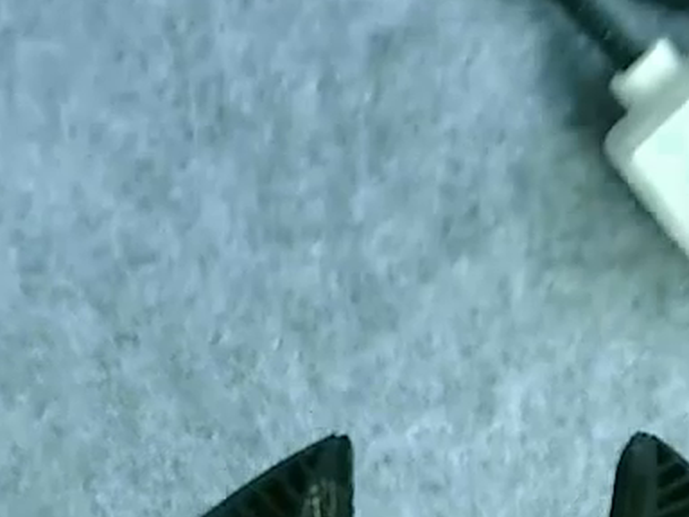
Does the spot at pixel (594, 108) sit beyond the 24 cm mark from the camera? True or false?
False.
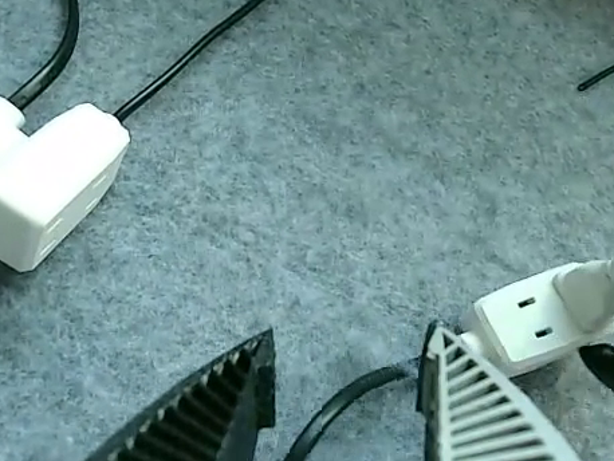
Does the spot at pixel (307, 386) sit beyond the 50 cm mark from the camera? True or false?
False.
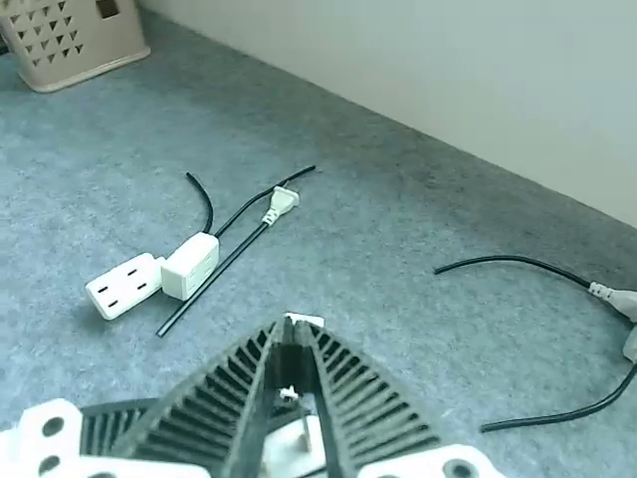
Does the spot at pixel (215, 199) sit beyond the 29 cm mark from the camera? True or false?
True.
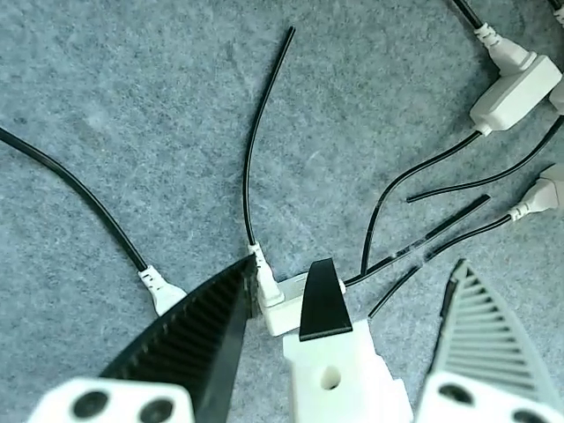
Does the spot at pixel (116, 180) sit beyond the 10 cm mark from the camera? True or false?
True.
